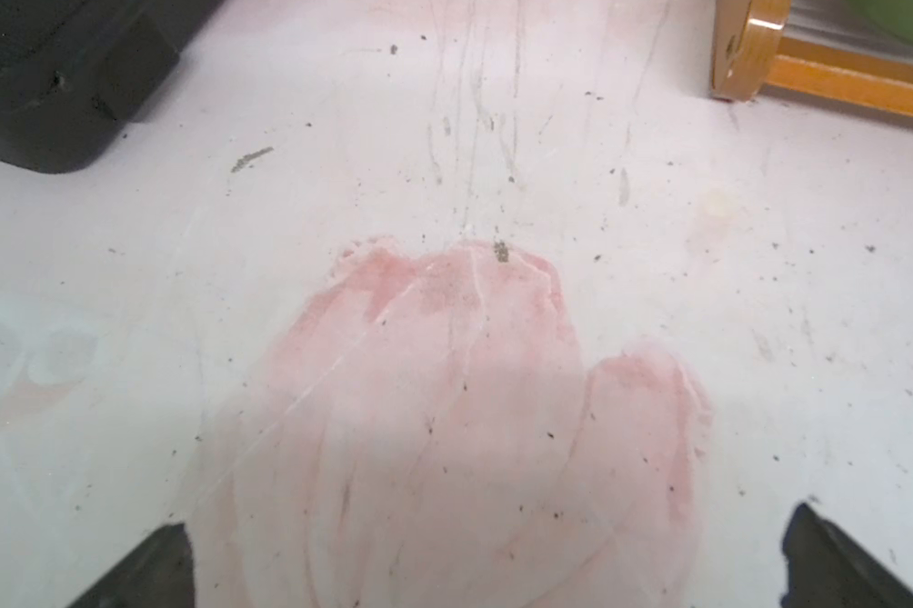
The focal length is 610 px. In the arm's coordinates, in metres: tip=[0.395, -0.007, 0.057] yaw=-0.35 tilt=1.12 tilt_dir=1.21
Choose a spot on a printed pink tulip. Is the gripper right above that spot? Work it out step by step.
Printed pink tulip: pixel (466, 483)
Spot straight below the gripper: (489, 600)
Gap right in the picture ≈ -0.006 m
Gap up in the picture ≈ 0.021 m
Picture right, in the arm's axes = (cos(yaw), sin(yaw)) = (cos(-0.35), sin(-0.35)) = (0.939, -0.343)
Picture up, in the arm's axes = (-sin(yaw), cos(yaw)) = (0.343, 0.939)
Move = gap right · picture right + gap up · picture up = -0.006 · (0.939, -0.343) + 0.021 · (0.343, 0.939) = (0.002, 0.022) m
Goal = tip + move = (0.395, -0.007) + (0.002, 0.022) = (0.397, 0.015) m
Length of the move = √(0.002² + 0.022²) = 0.022 m
Lined up (within 0.02 m)? 0.022 ≥ 0.02, so no
